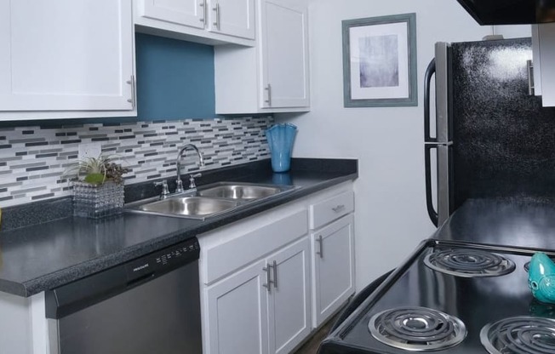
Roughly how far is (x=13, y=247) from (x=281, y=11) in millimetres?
2054

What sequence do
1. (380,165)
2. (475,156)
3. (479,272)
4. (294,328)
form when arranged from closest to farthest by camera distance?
(479,272) → (475,156) → (294,328) → (380,165)

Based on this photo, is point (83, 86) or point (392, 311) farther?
point (83, 86)

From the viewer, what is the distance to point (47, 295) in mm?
1352

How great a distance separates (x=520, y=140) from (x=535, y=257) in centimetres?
115

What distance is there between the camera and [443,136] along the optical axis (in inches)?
86.7

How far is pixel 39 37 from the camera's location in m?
1.64

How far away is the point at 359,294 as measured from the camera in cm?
122

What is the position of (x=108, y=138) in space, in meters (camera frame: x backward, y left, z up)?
(-2.32, 0.75, 0.17)

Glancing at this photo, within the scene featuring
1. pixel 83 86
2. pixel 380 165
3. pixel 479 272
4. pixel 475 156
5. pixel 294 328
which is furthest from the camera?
pixel 380 165

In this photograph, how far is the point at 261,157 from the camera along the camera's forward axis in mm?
3529

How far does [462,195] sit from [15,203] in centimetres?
178

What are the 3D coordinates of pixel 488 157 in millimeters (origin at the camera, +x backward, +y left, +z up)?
(-2162, -876, 80)

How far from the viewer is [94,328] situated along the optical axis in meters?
1.45

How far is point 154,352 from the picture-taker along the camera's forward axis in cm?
168

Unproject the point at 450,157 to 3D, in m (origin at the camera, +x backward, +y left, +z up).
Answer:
(-2.21, -0.74, 0.08)

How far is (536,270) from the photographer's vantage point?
1.06 metres

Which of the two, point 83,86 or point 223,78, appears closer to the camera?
point 83,86

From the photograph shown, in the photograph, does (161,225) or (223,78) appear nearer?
(161,225)

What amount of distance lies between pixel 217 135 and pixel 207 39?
65 cm

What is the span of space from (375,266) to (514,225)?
5.69 feet

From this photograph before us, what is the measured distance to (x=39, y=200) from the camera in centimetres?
198

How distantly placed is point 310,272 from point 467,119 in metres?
1.15
